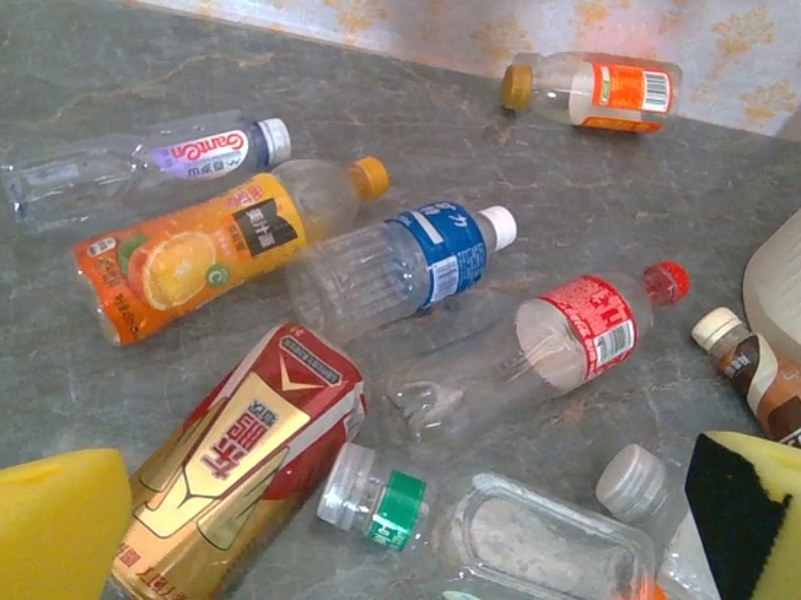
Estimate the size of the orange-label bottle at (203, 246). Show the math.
True size ≈ 12.0 cm
Edge pixels: (97, 297), (294, 204)
Size in the image = √((294 − 97)² + (297 − 204)²) = 218 px
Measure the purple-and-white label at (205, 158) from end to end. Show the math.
True size ≈ 5.7 cm
Edge pixels: (163, 169), (248, 147)
Size in the image = √((248 − 163)² + (169 − 147)²) = 88 px
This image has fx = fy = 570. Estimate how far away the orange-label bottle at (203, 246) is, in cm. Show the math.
Distance = focal length × true size / size in the image = 570 × 12.0 / 218 = 31.4 cm
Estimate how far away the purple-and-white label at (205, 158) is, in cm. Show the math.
Distance = focal length × true size / size in the image = 570 × 5.7 / 88 = 36.9 cm
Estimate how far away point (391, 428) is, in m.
0.320
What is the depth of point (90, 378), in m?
0.326
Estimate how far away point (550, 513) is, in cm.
27.7
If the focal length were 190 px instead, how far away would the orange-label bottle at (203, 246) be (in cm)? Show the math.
Distance = focal length × true size / size in the image = 190 × 12.0 / 218 = 10.5 cm
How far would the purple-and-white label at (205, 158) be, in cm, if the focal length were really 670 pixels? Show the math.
Distance = focal length × true size / size in the image = 670 × 5.7 / 88 = 43.4 cm
